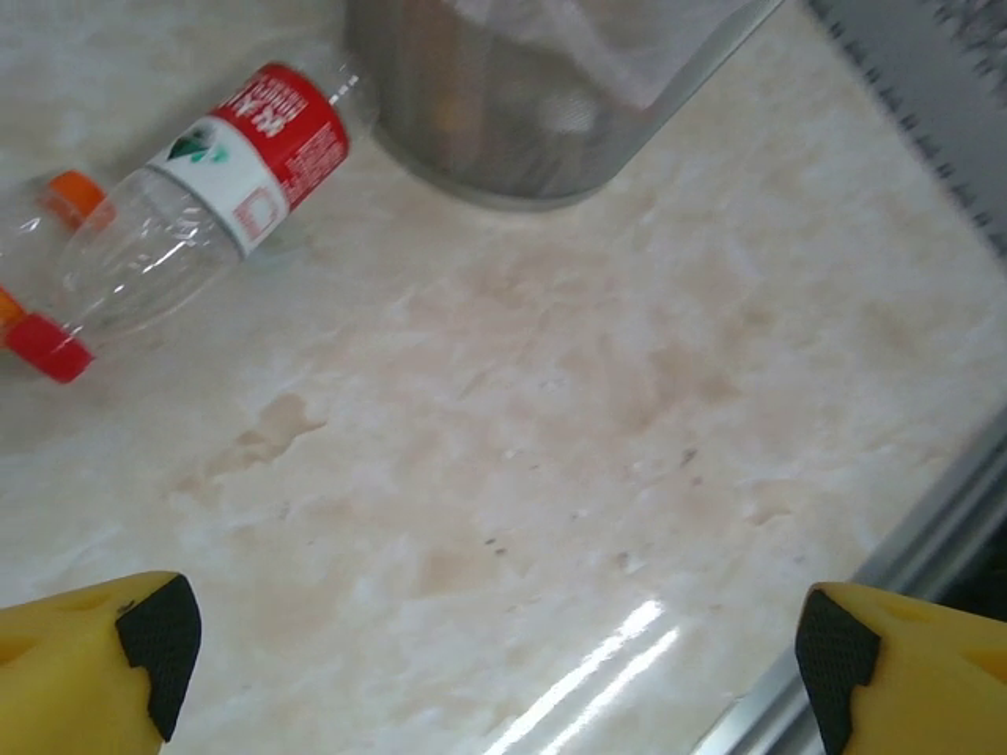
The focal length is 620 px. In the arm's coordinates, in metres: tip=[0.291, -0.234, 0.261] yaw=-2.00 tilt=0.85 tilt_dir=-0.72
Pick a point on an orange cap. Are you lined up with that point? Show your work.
Orange cap: at (71, 198)
Spot straight below the gripper: (346, 604)
Error right in the image ≈ -0.153 m
Error up in the image ≈ 0.185 m
Image right, in the arm's axes = (cos(yaw), sin(yaw)) = (cos(-2.00), sin(-2.00)) = (-0.416, -0.909)
Image up, in the arm's axes = (-sin(yaw), cos(yaw)) = (0.909, -0.416)
Move = error right × image right + error up × image up = -0.153 × (-0.416, -0.909) + 0.185 × (0.909, -0.416) = (0.232, 0.062) m
Target = tip + move = (0.291, -0.234) + (0.232, 0.062) = (0.523, -0.172) m
Length of the move = √(0.232² + 0.062²) = 0.240 m
Lined up (within 0.02 m)? 0.240 ≥ 0.02, so no
